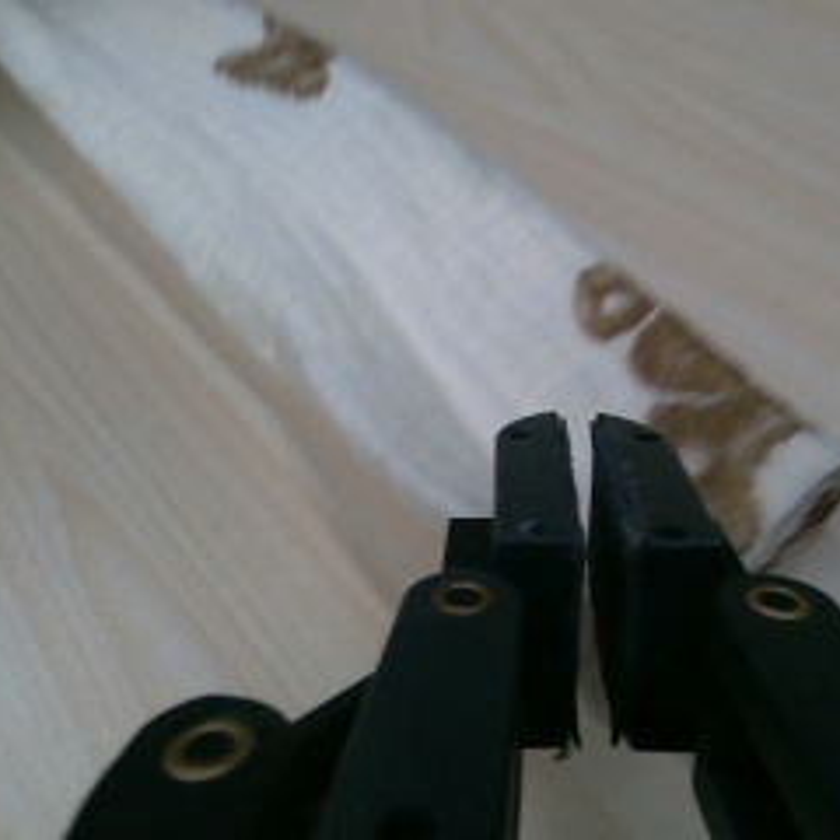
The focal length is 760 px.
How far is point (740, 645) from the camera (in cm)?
6.3
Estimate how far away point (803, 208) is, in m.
0.197
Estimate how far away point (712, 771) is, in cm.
7.0
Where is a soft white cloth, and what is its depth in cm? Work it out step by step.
Location: (404, 285)
Endpoints: (295, 380), (474, 160)
Apparent size = √((474 - 295)² + (380 - 160)²) = 284 px
Physical size ≈ 7.0 cm
Depth = focal length · physical size / apparent size = 760 · 7.0 / 284 = 18.7 cm
